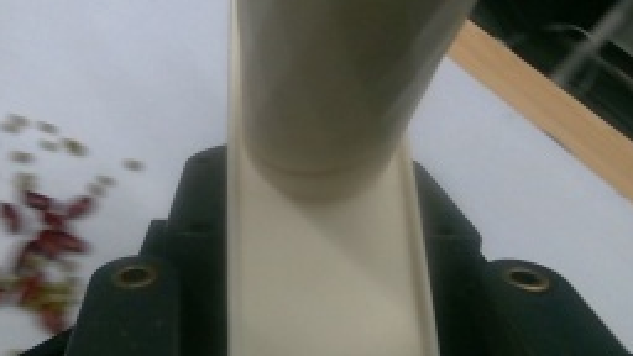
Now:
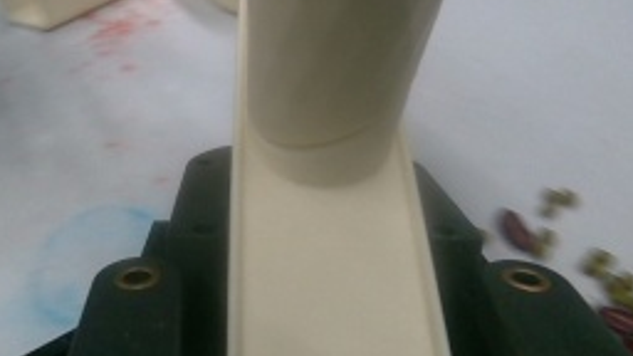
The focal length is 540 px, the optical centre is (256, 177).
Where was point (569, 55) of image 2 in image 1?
[94, 38]
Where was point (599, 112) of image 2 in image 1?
[88, 77]
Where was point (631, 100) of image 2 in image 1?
[114, 73]
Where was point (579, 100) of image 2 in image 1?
[81, 67]
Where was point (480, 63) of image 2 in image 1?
[30, 30]
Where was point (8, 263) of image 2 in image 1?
out of view
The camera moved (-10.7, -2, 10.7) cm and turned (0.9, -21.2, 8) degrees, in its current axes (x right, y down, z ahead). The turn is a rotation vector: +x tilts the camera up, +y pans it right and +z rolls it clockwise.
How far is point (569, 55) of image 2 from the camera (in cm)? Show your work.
Same point in image 1: (94, 38)
Lens distortion: small
With the camera's turn undone = (94, 38) rotated by (-0.9, 21.2, -8) degrees = (282, 62)
Shift in x = 282 - 569 = -287 px
Pixels from centre = 282 - 256 = 26 px
Depth = (focal length × move right - pixels from centre × move ahead) / shift = (540 × (-10.7) - 26 × 10.7) / (-287) = (-5778 - 278.2) / (-287) = -6056.2 / (-287) = 21.1 cm
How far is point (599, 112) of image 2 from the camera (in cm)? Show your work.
Same point in image 1: (88, 77)
Lens distortion: small
With the camera's turn undone = (88, 77) rotated by (-0.9, 21.2, -8) degrees = (282, 100)
Shift in x = 282 - 599 = -317 px
Pixels from centre = 282 - 256 = 26 px
Depth = (focal length × move right - pixels from centre × move ahead) / shift = (540 × (-10.7) - 26 × 10.7) / (-317) = (-5778 - 278.2) / (-317) = -6056.2 / (-317) = 19.1 cm
